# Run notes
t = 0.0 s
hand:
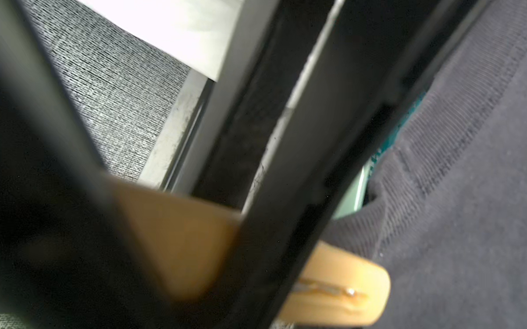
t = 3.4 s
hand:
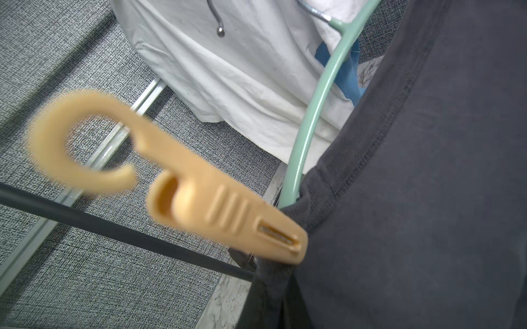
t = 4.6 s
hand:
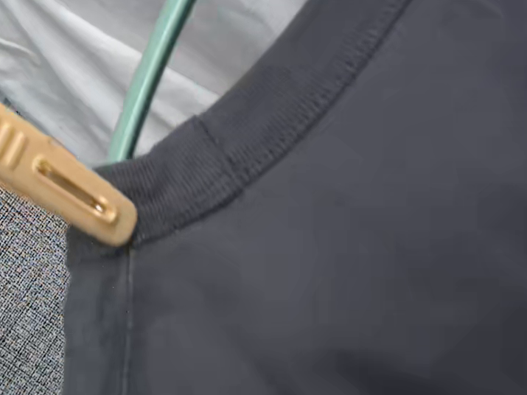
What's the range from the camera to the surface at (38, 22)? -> ~418 mm.
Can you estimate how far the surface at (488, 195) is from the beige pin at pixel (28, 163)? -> ~95 mm.
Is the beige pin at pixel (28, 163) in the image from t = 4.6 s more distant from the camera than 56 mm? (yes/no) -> Yes.
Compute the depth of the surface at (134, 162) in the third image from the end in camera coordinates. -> ~615 mm.
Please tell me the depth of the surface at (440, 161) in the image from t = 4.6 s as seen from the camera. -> ~121 mm.
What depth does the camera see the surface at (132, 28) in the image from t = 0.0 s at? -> ~378 mm.
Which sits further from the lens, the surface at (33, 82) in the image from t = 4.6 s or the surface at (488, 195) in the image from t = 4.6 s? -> The surface at (33, 82) in the image from t = 4.6 s.
